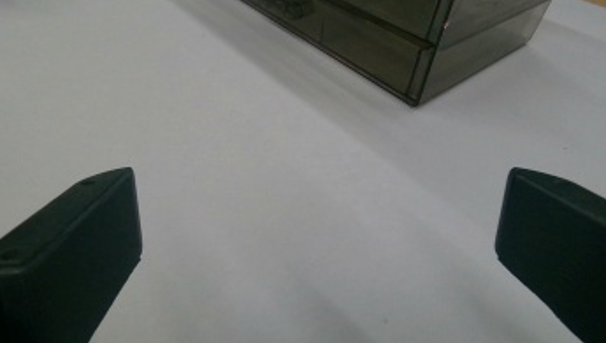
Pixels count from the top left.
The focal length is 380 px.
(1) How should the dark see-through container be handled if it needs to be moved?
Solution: Grip it gently by its sides and keep it level so nothing inside slides around.
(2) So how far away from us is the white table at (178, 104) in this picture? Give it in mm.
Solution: 203
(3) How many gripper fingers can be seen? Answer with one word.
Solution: Two
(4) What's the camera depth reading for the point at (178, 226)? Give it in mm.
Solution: 149
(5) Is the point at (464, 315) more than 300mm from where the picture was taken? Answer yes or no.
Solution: no
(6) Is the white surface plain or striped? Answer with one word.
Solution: Plain
